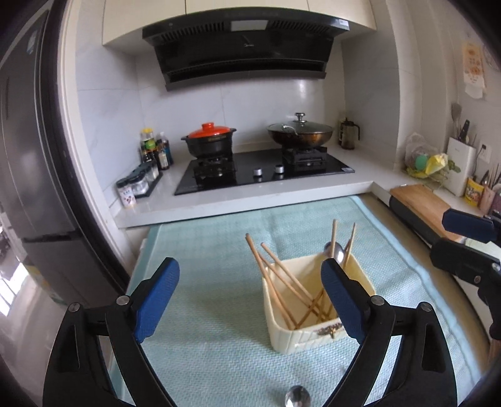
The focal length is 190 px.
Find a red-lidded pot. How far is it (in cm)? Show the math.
Pixel: (209, 139)
Edges: (186, 143), (232, 137)
Size in pixels = sqrt((232 - 186)^2 + (143 - 137)^2) = 46 px
Real size ≈ 20.1 cm
Depth = focal length * real size / size in pixels = 190 * 20.1 / 46 = 83.0 cm
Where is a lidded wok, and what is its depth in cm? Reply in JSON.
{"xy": [298, 131], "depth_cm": 73.4}
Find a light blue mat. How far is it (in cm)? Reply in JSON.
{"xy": [213, 269], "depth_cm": 47.0}
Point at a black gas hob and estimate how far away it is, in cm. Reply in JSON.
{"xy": [266, 170], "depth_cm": 81.9}
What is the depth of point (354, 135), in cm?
100.0
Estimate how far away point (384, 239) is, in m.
0.48
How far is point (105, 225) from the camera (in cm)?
56.4
